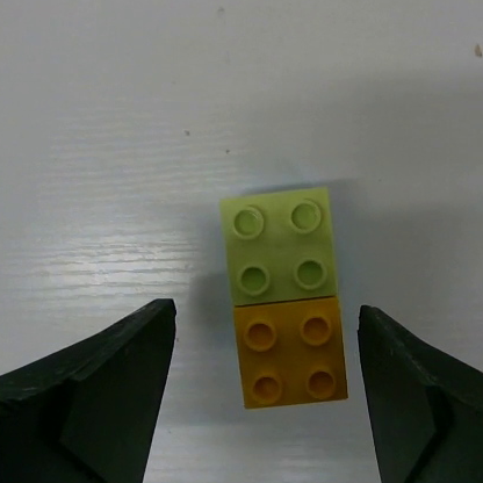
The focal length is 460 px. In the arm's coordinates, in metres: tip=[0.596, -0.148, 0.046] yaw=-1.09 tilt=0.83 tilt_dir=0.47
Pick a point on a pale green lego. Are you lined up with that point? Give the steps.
Pale green lego: pixel (278, 235)
Where the gripper would land, going straight down: (263, 313)
Error right in the picture ≈ 0.004 m
Error up in the picture ≈ 0.025 m
Picture right, in the arm's axes = (cos(yaw), sin(yaw)) = (cos(-1.09), sin(-1.09)) = (0.462, -0.887)
Picture up, in the arm's axes = (-sin(yaw), cos(yaw)) = (0.887, 0.462)
Move = error right × picture right + error up × picture up = 0.004 × (0.462, -0.887) + 0.025 × (0.887, 0.462) = (0.024, 0.008) m
Target = tip + move = (0.596, -0.148) + (0.024, 0.008) = (0.620, -0.140) m
Length of the move = √(0.024² + 0.008²) = 0.025 m
Lined up (within 0.02 m)? 0.025 ≥ 0.02, so no
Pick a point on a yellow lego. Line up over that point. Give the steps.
Yellow lego: pixel (288, 340)
Where the gripper would land, going straight down: (263, 313)
Error right in the picture ≈ 0.008 m
Error up in the picture ≈ -0.005 m
Picture right, in the arm's axes = (cos(yaw), sin(yaw)) = (cos(-1.09), sin(-1.09)) = (0.462, -0.887)
Picture up, in the arm's axes = (-sin(yaw), cos(yaw)) = (0.887, 0.462)
Move = error right × picture right + error up × picture up = 0.008 × (0.462, -0.887) + (-0.005) × (0.887, 0.462) = (-0.001, -0.009) m
Target = tip + move = (0.596, -0.148) + (-0.001, -0.009) = (0.595, -0.157) m
Length of the move = √((-0.001)² + (-0.009)²) = 0.009 m
Lined up to begin with (within 0.02 m)? 0.009 < 0.02, so yes
